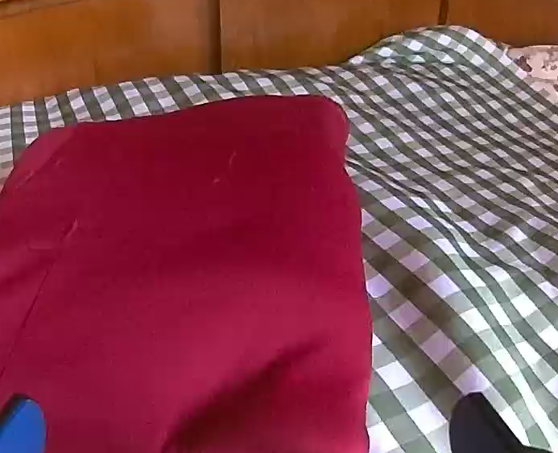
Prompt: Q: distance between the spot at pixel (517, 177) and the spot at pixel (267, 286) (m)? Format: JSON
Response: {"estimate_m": 0.324}

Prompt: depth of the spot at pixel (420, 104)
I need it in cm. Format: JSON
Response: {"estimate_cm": 52.9}

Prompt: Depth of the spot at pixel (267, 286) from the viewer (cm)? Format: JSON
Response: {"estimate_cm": 21.5}

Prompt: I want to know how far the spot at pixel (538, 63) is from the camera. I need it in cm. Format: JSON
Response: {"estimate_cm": 69.1}

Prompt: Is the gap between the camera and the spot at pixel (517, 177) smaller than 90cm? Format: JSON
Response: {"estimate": true}

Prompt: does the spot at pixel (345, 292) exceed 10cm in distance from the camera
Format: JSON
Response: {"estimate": true}

